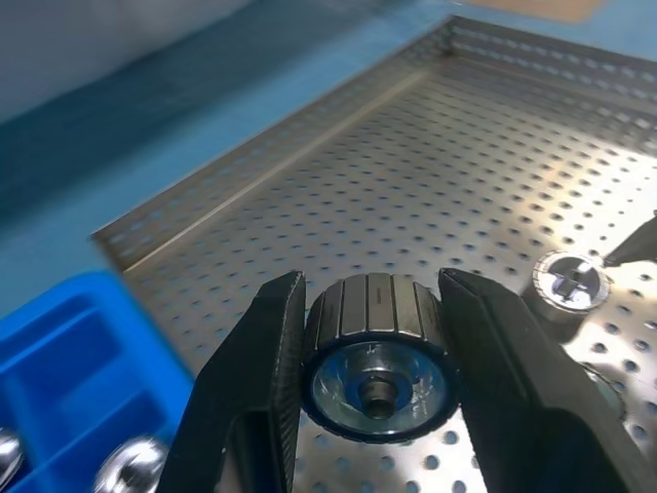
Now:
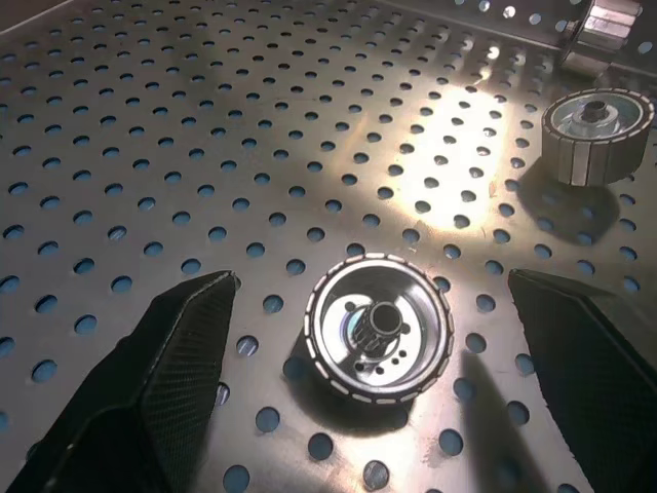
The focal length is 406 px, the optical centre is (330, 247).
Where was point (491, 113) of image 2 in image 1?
[652, 167]
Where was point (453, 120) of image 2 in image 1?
[621, 169]
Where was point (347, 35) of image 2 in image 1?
[552, 104]
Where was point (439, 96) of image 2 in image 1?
[615, 151]
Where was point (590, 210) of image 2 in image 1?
out of view
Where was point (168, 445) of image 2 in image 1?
on the gripper
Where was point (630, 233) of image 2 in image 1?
out of view
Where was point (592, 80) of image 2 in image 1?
out of view
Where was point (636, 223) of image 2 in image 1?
out of view
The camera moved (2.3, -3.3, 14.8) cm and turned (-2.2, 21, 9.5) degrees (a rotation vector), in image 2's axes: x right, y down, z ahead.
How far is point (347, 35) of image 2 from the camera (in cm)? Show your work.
Same point in image 1: (552, 104)
Lens distortion: small
Corrected for the turn = (552, 104) rotated by (2.2, -21, -9.5) degrees = (363, 83)
Shift in y = 83 - 35 = 48 px
Pixels from centre = 83 - 247 = -164 px
Depth = (focal length × move down - pixels from centre × move ahead) / shift = (406 × (-3.3) - (-164) × 14.8) / 48 = (-1339.8 - (-2427.2)) / 48 = 1087.4 / 48 = 22.7 cm
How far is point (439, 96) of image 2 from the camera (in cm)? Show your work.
Same point in image 1: (615, 151)
Lens distortion: small
Corrected for the turn = (615, 151) rotated by (2.2, -21, -9.5) degrees = (417, 122)
Shift in y = 122 - 96 = 26 px
Pixels from centre = 122 - 247 = -125 px
Depth = (focal length × move down - pixels from centre × move ahead) / shift = (406 × (-3.3) - (-125) × 14.8) / 26 = (-1339.8 - (-1850)) / 26 = 510.2 / 26 = 19.6 cm
